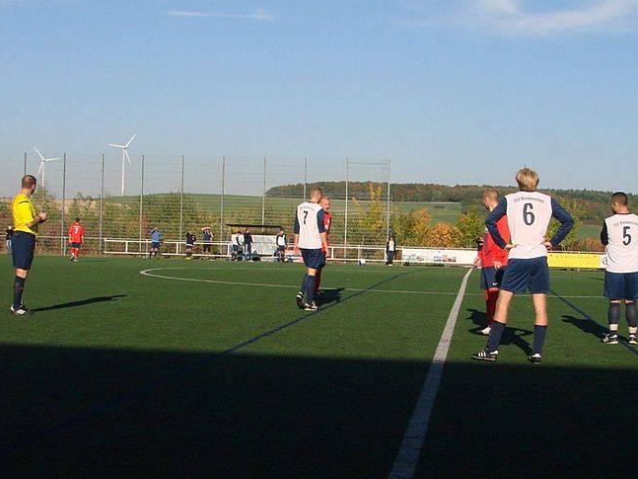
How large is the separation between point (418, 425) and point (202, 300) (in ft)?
38.1

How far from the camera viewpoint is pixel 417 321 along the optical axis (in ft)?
46.1

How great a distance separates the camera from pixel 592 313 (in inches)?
658

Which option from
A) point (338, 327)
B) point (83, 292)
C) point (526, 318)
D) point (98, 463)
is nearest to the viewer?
point (98, 463)

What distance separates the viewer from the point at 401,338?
38.2 feet

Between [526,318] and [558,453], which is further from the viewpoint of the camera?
[526,318]

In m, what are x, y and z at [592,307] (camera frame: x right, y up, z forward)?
(5.43, -1.35, 18.27)

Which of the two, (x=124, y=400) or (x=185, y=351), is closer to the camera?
(x=124, y=400)

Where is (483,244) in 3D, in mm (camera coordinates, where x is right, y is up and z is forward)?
(2406, -71, 13514)

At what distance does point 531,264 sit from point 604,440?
3.92 m

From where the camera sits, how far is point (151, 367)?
8.80m

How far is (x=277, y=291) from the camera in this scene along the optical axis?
20.9m

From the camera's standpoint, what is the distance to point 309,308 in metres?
16.0

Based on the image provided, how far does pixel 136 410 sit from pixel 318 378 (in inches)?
80.0

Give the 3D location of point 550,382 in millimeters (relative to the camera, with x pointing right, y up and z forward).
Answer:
(2105, -1299, 8345)

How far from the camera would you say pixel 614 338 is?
1182 cm

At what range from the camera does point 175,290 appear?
20506 mm

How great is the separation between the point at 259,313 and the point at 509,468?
9895 mm

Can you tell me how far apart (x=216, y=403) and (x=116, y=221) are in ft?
167

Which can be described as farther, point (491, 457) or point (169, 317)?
point (169, 317)

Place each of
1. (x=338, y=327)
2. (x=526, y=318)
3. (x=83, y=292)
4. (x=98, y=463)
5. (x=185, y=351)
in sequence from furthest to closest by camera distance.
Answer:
(x=83, y=292)
(x=526, y=318)
(x=338, y=327)
(x=185, y=351)
(x=98, y=463)

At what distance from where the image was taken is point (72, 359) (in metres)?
9.29

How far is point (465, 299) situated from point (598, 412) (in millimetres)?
12847
